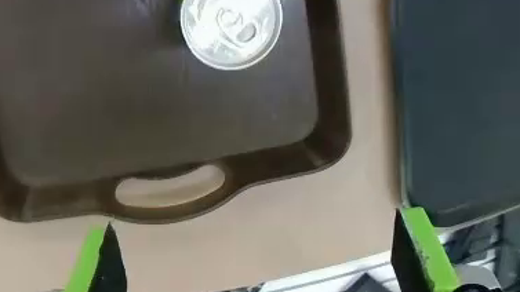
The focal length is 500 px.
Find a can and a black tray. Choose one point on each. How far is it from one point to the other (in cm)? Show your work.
Can: at (231, 8), depth ≈ 24.7 cm
Black tray: at (516, 46), depth ≈ 42.0 cm
Gap in the image plane ≈ 26.6 cm
Depth gap = 42.0 − 24.7 = 17.3 cm
Straight-line distance = √(gap in the image plane² + depth gap²) = √(26.6² + 17.3²) = 31.7 cm
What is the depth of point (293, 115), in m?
0.39
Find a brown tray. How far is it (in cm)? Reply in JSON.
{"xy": [84, 94], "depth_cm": 36.1}
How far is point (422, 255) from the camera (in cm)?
11.4
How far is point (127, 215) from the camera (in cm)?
35.3
